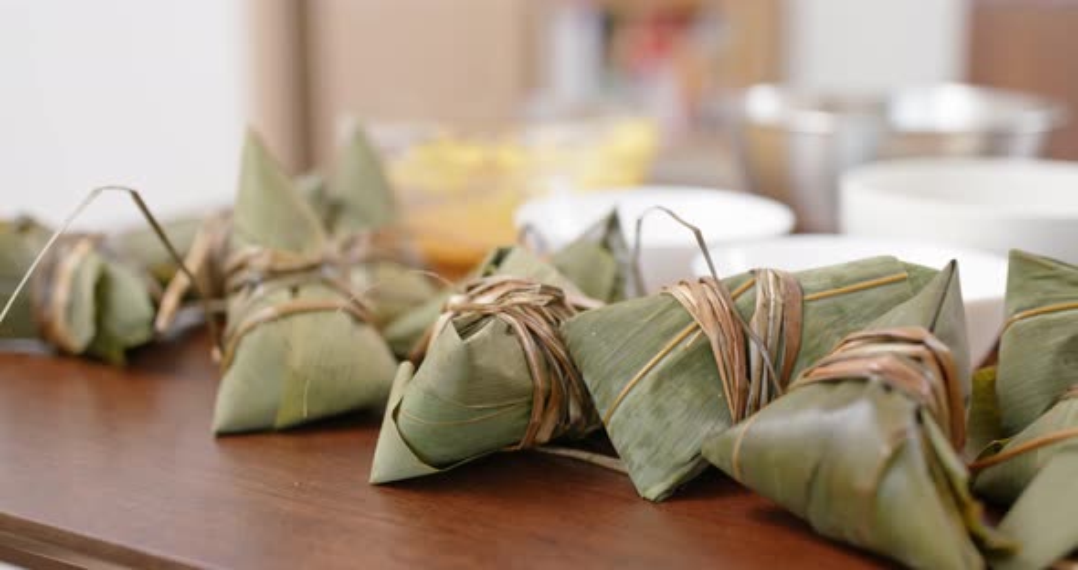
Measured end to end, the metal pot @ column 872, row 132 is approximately 0.179 metres.
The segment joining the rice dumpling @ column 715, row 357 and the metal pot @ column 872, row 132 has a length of 0.386 metres.
